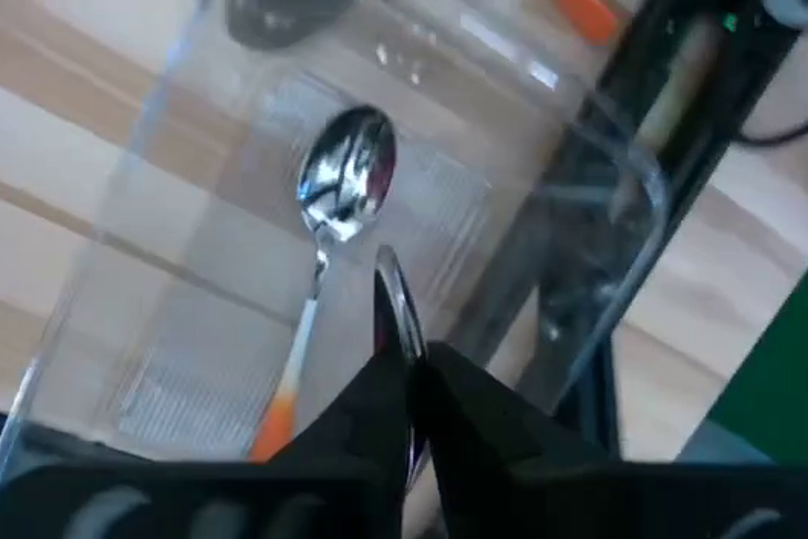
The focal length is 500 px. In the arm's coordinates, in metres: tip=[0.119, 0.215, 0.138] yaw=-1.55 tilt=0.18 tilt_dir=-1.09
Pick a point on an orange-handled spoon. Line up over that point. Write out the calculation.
Orange-handled spoon: pixel (334, 215)
Going straight down, the gripper lands at: (345, 241)
Offset right in the image ≈ -0.005 m
Offset up in the image ≈ 0.013 m
Image right, in the arm's axes = (cos(yaw), sin(yaw)) = (cos(-1.55), sin(-1.55)) = (0.021, -1.000)
Image up, in the arm's axes = (-sin(yaw), cos(yaw)) = (1.000, 0.021)
Move = offset right * image right + offset up * image up = -0.005 * (0.021, -1.000) + 0.013 * (1.000, 0.021) = (0.013, 0.005) m
New position = tip + move = (0.119, 0.215) + (0.013, 0.005) = (0.132, 0.220) m
Length of the move = sqrt(0.013^2 + 0.005^2) = 0.014 m
Lined up before the move (within 0.02 m)? 0.014 < 0.02, so yes
